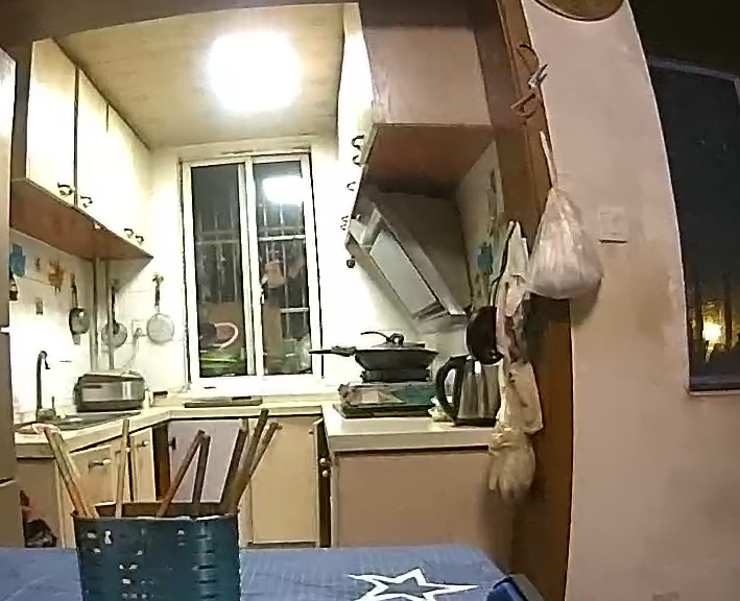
- In this photo, does the spot at (708,456) lie less than 300 cm from the point the shot was taken from?
A) No
B) Yes
- B
- Which one is closer up, the spot at (172,280) or the spot at (645,415)?
A) the spot at (645,415)
B) the spot at (172,280)
- A
- Compute the depth of the spot at (29,32) in camera coordinates.
A) 589 cm
B) 1091 cm
C) 172 cm
D) 318 cm
- C
- For my depth test, please say which of the spot at (571,174) and the spot at (146,56) is the farther object.
A) the spot at (571,174)
B) the spot at (146,56)
- B
- the depth at the spot at (174,442)?
A) 149 cm
B) 34 cm
C) 71 cm
D) 314 cm
- D
